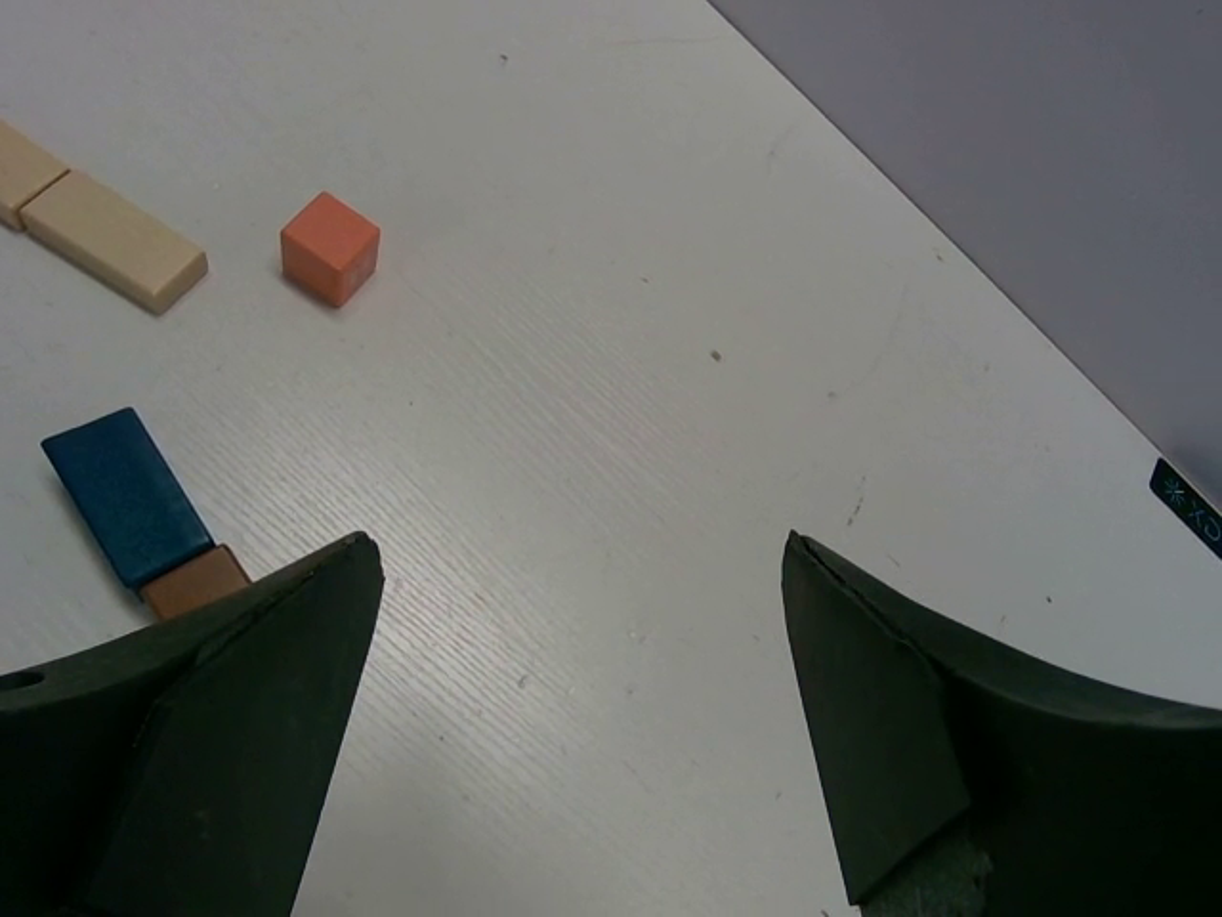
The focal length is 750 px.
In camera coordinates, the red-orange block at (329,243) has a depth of 31 cm.
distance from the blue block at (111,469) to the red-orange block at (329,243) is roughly 12 cm
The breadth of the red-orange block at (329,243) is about 4 cm.
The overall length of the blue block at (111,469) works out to 6 cm.
